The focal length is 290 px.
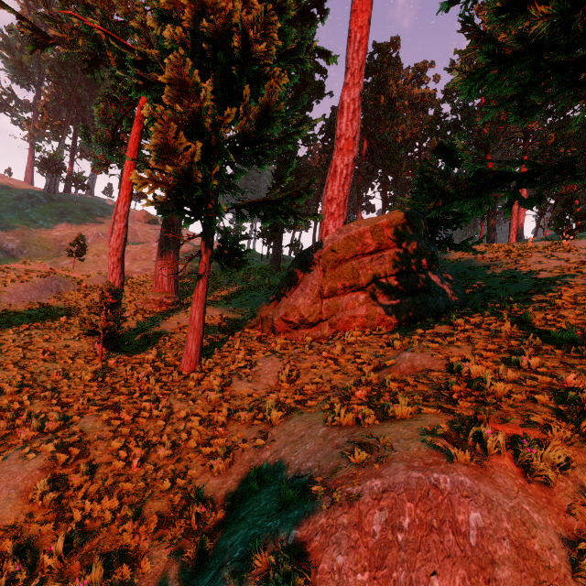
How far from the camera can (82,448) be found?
272 inches

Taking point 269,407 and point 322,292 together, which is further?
point 322,292

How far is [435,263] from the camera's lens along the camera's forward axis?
14188 mm

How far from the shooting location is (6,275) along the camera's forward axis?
73.4 feet

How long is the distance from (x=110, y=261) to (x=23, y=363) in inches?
221

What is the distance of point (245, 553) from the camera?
11.5 ft

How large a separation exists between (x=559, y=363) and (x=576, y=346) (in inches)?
33.4

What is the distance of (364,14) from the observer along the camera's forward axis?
15445 millimetres

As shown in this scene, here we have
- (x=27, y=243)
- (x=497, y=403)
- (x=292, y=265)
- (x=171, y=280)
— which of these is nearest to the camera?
(x=497, y=403)

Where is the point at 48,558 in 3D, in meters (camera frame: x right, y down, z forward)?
(-3.86, 4.19, 4.63)

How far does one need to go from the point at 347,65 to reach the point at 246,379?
56.1ft

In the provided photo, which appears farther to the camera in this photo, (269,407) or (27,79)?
(27,79)

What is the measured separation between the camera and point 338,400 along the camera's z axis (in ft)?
22.2

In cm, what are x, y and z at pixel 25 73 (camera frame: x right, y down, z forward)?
(-7055, -5777, 7719)

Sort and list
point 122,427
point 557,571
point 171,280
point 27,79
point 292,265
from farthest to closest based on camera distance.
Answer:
1. point 27,79
2. point 171,280
3. point 292,265
4. point 122,427
5. point 557,571

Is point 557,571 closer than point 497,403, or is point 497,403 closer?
point 557,571

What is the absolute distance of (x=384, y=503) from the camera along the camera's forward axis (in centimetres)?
327

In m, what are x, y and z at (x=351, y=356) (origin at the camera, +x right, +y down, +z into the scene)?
(2.07, 2.27, 10.44)

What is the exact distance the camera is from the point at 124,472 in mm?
6156

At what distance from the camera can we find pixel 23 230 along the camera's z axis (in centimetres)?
4684

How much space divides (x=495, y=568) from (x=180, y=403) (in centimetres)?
790

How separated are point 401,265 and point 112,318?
43.1 ft

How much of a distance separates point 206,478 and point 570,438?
5910mm
